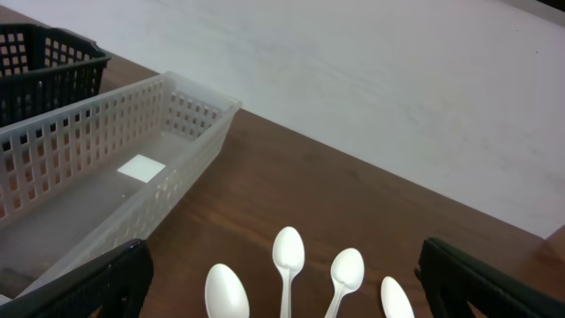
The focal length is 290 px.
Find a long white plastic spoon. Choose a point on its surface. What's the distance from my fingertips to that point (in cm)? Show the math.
Where the fingertips would meet: at (279, 263), depth ≈ 9.5 cm
Long white plastic spoon: at (224, 291), depth ≈ 25.6 cm
Forward = object depth − fingertip depth = 25.6 − 9.5 = 16.1 cm
Right of the fingertips ≈ -4.9 cm
Down from the fingertips ≈ 8.6 cm
Distance = √(forward² + right² + down²) = √(16.1² + (-4.9)² + 8.6²) = 18.9 cm
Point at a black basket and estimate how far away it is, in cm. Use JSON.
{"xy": [64, 65], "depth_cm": 33.4}
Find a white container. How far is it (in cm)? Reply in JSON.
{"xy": [77, 207], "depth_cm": 28.3}
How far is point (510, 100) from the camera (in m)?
0.525
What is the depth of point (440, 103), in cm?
55.1
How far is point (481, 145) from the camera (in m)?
0.569
